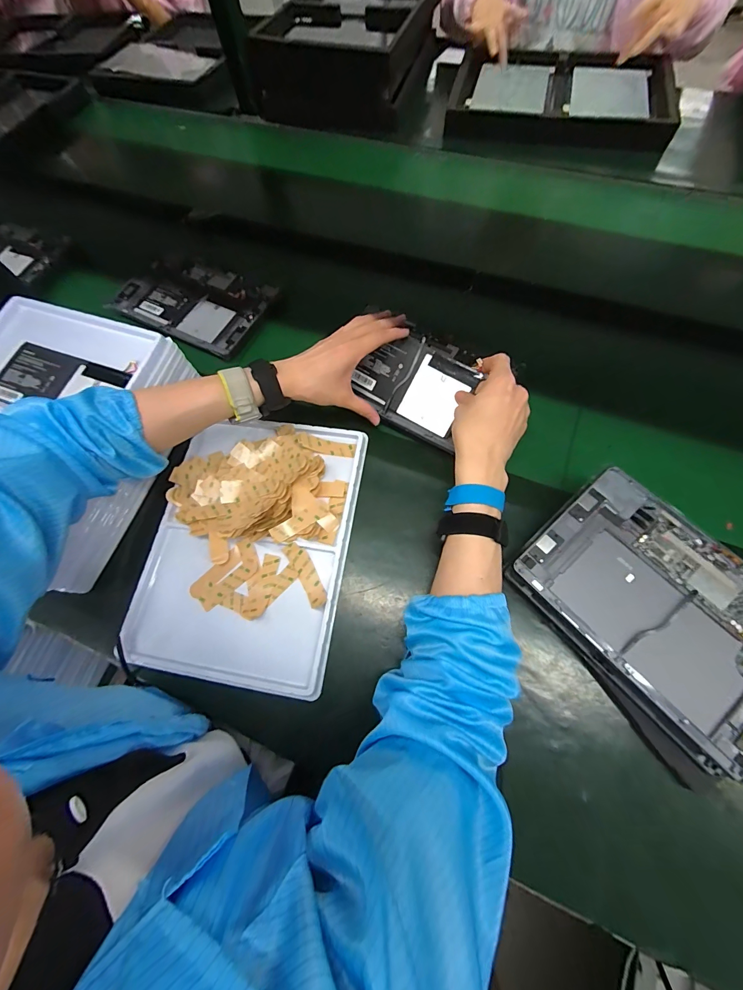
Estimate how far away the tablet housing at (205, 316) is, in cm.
59.6
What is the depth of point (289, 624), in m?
0.429
